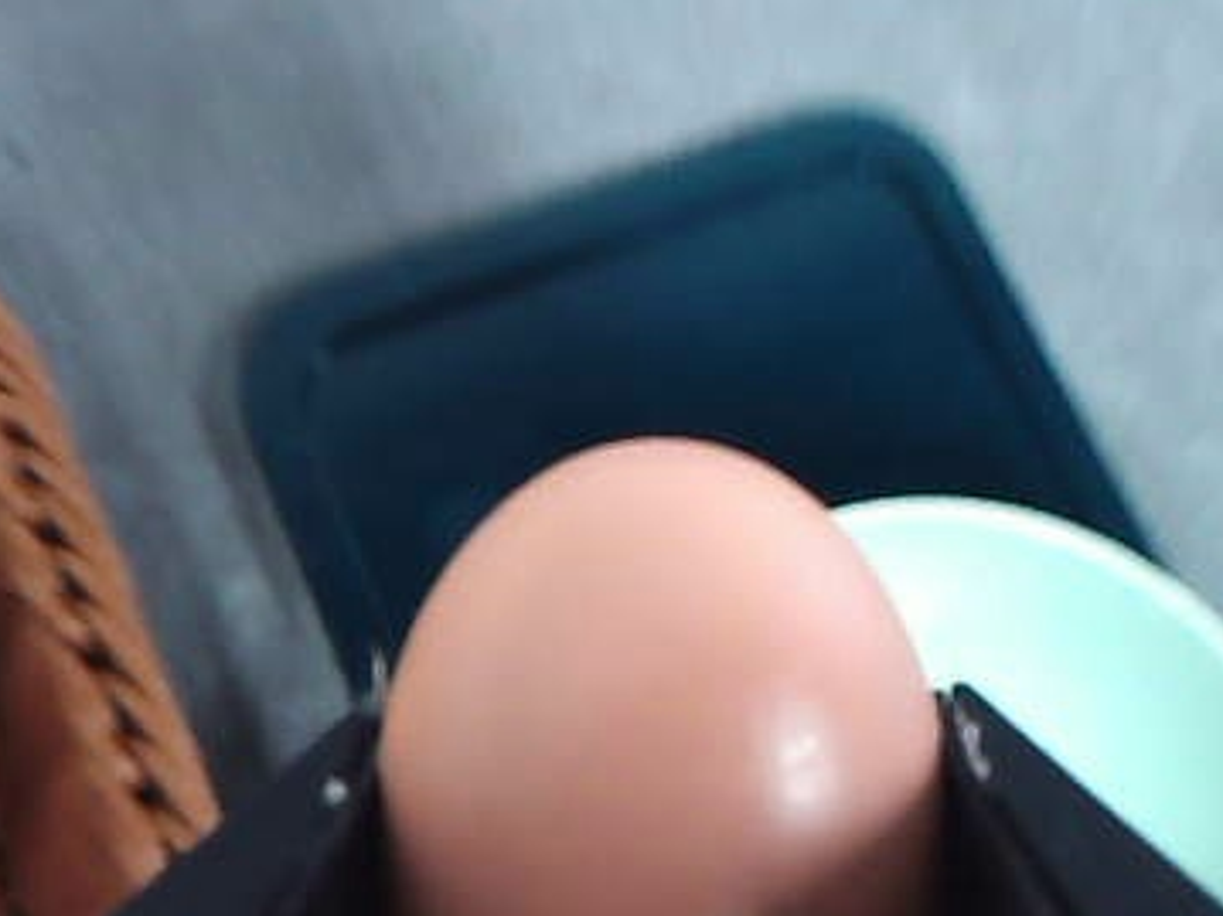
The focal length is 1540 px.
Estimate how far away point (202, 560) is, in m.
0.30
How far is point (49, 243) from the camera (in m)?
0.31
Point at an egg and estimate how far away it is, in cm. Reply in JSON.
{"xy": [659, 757], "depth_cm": 9.6}
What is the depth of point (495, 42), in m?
0.34
